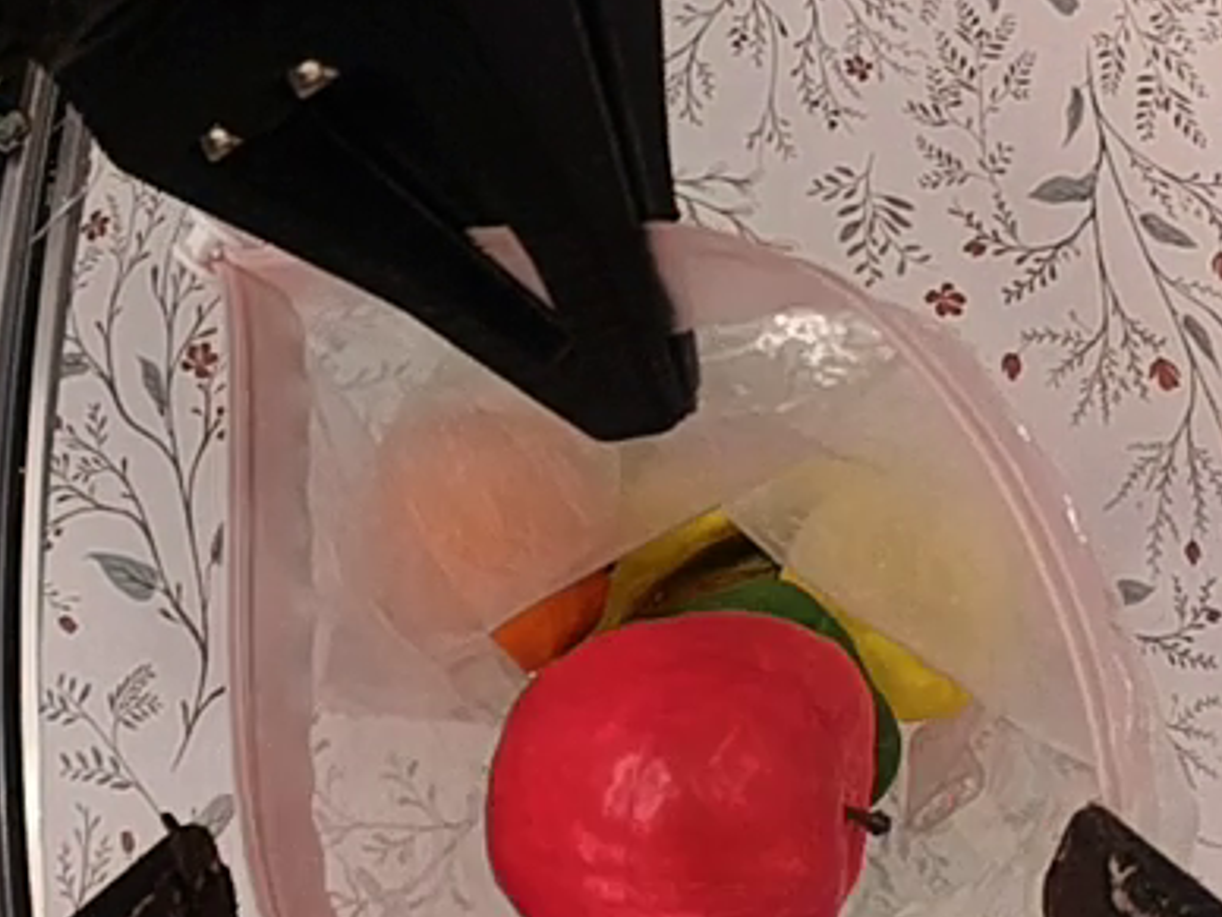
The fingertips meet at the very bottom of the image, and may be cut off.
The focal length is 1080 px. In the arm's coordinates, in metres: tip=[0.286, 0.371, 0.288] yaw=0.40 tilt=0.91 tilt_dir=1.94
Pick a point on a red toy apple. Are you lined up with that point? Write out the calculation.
Red toy apple: at (678, 789)
Going straight down, the gripper lands at: (620, 866)
Error right in the image ≈ 0.010 m
Error up in the image ≈ 0.012 m
Image right, in the arm's axes = (cos(yaw), sin(yaw)) = (cos(0.40), sin(0.40)) = (0.921, 0.389)
Image up, in the arm's axes = (-sin(yaw), cos(yaw)) = (-0.389, 0.921)
Move = error right × image right + error up × image up = 0.010 × (0.921, 0.389) + 0.012 × (-0.389, 0.921) = (0.005, 0.015) m
Goal = tip + move = (0.286, 0.371) + (0.005, 0.015) = (0.291, 0.386) m
Distance to move = √(0.005² + 0.015²) = 0.016 m
Lined up (within 0.02 m)? 0.016 < 0.02, so yes
